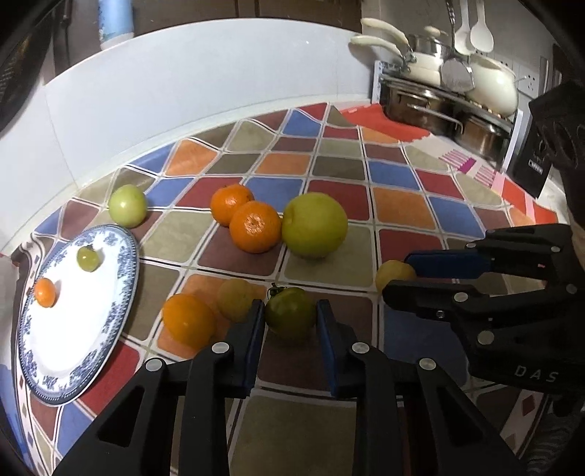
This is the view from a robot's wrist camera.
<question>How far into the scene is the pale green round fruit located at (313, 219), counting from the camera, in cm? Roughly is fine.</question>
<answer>15 centimeters</answer>
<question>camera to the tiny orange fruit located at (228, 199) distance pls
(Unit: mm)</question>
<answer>185 millimeters</answer>
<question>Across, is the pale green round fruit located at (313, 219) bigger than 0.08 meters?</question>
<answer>No</answer>
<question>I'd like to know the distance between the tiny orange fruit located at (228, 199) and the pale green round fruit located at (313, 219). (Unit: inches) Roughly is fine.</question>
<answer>3 inches</answer>
